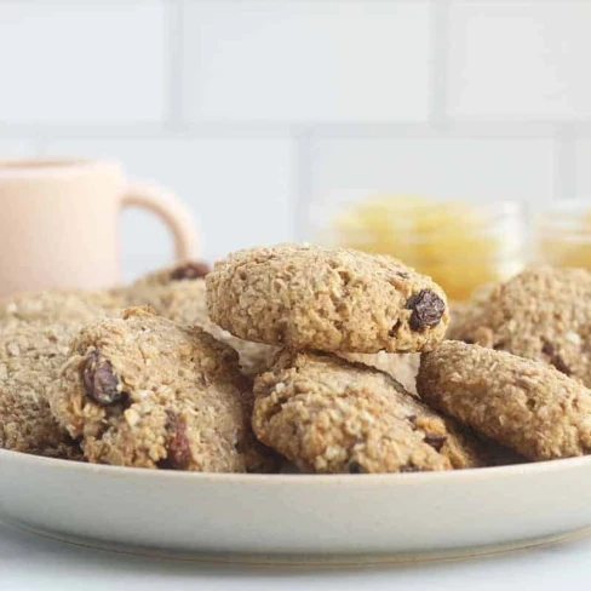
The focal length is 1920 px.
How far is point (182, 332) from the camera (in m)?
0.498
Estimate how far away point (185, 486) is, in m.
0.457
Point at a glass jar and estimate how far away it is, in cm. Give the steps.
Pixel: (435, 237)
Endpoints: (311, 221), (527, 250)
Size in the image = √((527 − 311)² + (250 − 221)²) = 218 px
Physical size ≈ 7.8 cm
Distance from the camera = focal length × physical size / size in the image = 1920 × 7.8 / 218 = 68.7 cm
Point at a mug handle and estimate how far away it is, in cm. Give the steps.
Pixel: (166, 214)
Endpoints: (135, 183), (199, 252)
Size in the image = √((199 − 135)² + (252 − 183)²) = 94 px
Physical size ≈ 3.6 cm
Distance from the camera = focal length × physical size / size in the image = 1920 × 3.6 / 94 = 73.5 cm
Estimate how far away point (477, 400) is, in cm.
48.4
